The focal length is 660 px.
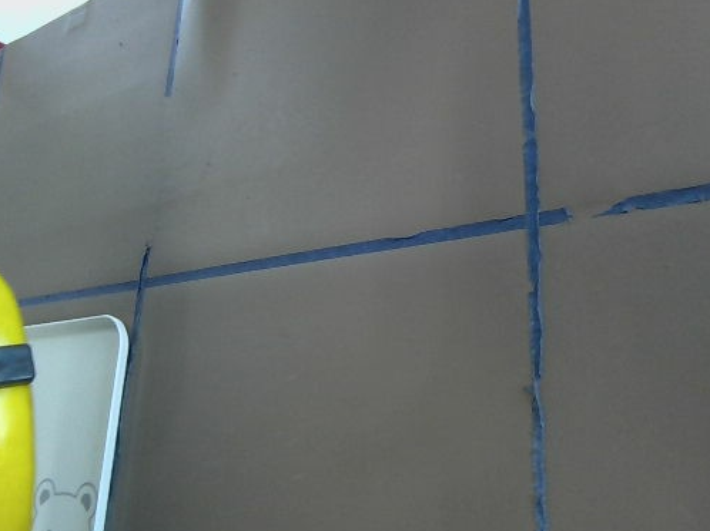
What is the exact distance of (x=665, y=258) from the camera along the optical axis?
1.234 ft

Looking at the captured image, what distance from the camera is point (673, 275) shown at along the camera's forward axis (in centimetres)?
37.1

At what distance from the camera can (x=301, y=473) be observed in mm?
491

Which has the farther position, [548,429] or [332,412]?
[332,412]

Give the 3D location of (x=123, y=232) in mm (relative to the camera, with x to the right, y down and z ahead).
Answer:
(-242, -34, 699)

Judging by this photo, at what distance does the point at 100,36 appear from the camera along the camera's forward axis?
832 millimetres

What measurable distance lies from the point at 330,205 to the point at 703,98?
0.280 metres

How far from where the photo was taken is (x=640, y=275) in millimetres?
382

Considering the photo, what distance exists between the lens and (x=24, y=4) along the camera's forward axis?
1.157 meters

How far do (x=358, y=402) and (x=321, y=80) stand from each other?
28.4 cm

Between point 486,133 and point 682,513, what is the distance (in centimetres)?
27.0

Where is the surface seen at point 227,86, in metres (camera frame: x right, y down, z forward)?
(-0.126, -0.178, 0.656)

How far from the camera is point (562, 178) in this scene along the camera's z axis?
0.425m

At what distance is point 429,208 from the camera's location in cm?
48.1

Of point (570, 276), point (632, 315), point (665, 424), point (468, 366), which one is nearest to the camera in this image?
point (665, 424)

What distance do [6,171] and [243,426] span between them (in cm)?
57.1

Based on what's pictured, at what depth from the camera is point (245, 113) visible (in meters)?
0.630

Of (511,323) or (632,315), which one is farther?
(511,323)

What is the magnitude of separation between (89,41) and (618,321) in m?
0.746

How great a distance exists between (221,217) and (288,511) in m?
0.268

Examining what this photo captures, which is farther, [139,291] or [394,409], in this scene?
[139,291]

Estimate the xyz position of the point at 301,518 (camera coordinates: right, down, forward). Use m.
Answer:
(-0.038, 0.183, 0.482)

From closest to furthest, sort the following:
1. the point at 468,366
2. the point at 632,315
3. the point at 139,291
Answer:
1. the point at 632,315
2. the point at 468,366
3. the point at 139,291
